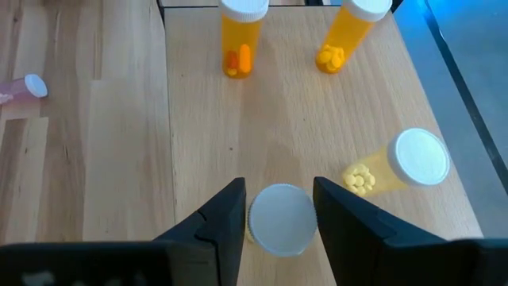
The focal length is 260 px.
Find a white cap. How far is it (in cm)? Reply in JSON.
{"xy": [282, 222], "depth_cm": 9.0}
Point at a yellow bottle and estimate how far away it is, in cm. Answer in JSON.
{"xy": [360, 12], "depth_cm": 14.5}
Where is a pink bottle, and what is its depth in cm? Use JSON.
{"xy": [27, 88], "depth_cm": 28.6}
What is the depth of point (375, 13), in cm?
14.4
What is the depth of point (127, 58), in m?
0.341
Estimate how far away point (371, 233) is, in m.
0.062
